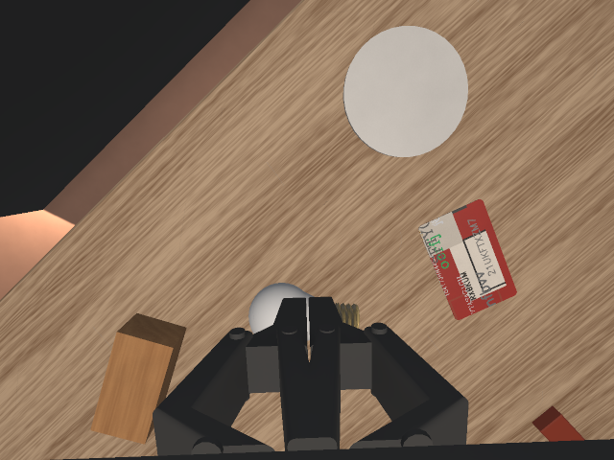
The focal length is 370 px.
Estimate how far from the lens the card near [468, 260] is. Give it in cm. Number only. 29.2
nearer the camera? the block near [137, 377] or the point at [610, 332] block near [137, 377]
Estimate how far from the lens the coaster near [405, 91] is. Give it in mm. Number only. 265
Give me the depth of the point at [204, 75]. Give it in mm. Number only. 1084
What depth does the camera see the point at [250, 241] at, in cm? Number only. 28.4
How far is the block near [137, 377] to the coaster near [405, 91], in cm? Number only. 28.1
